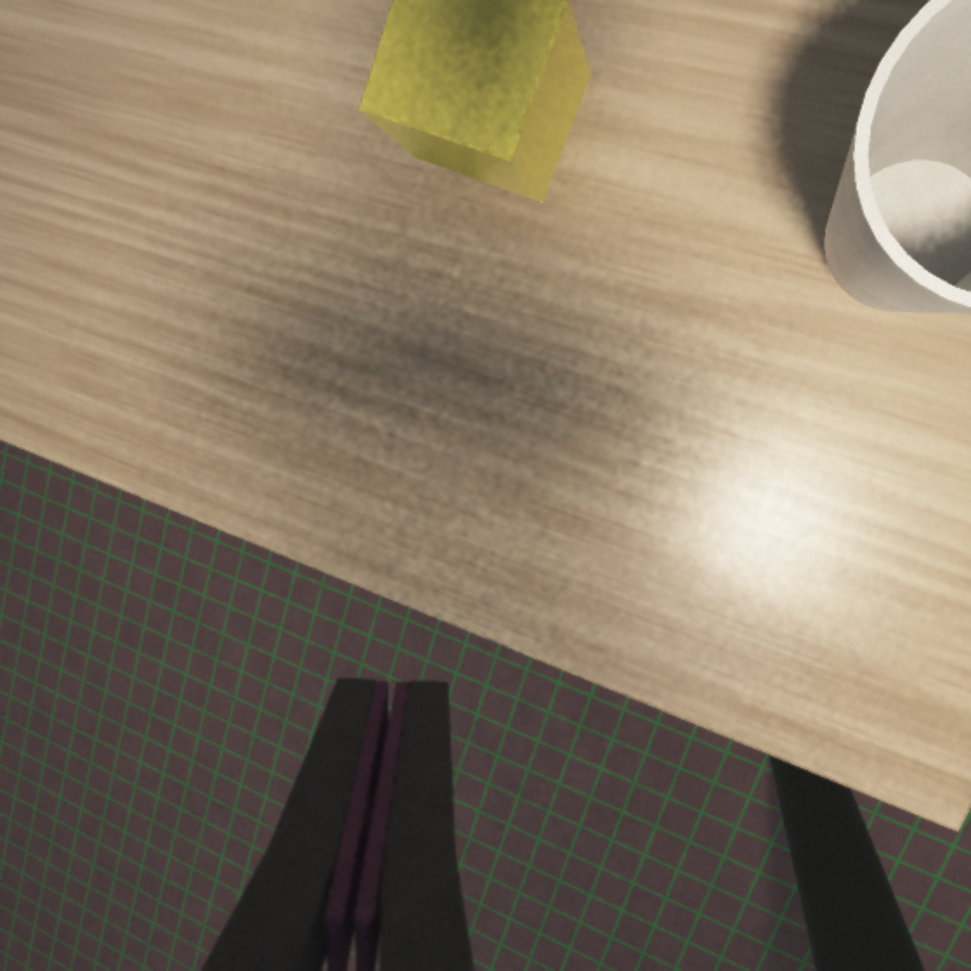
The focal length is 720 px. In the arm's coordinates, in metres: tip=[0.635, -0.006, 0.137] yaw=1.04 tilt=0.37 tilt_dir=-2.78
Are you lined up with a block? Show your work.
Block: pixel (481, 87)
Going straight down, the gripper lands at: (588, 497)
Error right in the picture ≈ -0.039 m
Error up in the picture ≈ 0.147 m
Picture right, in the arm's axes = (cos(yaw), sin(yaw)) = (cos(1.04), sin(1.04)) = (0.506, 0.862)
Picture up, in the arm's axes = (-sin(yaw), cos(yaw)) = (-0.862, 0.506)
Move = error right · picture right + error up · picture up = -0.039 · (0.506, 0.862) + 0.147 · (-0.862, 0.506) = (-0.146, 0.041) m
New position = tip + move = (0.635, -0.006) + (-0.146, 0.041) = (0.489, 0.035) m
Length of the move = √((-0.146)² + 0.041²) = 0.152 m
Lined up (within 0.02 m)? 0.152 ≥ 0.02, so no
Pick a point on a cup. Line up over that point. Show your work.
Cup: pixel (911, 174)
Going straight down, the gripper lands at: (588, 497)
Error right in the picture ≈ 0.109 m
Error up in the picture ≈ 0.130 m
Picture right, in the arm's axes = (cos(yaw), sin(yaw)) = (cos(1.04), sin(1.04)) = (0.506, 0.862)
Picture up, in the arm's axes = (-sin(yaw), cos(yaw)) = (-0.862, 0.506)
Move = error right · picture right + error up · picture up = 0.109 · (0.506, 0.862) + 0.130 · (-0.862, 0.506) = (-0.057, 0.160) m
New position = tip + move = (0.635, -0.006) + (-0.057, 0.160) = (0.578, 0.154) m
Length of the move = √((-0.057)² + 0.160²) = 0.170 m
Already lined up (within 0.02 m)? 0.170 ≥ 0.02, so no
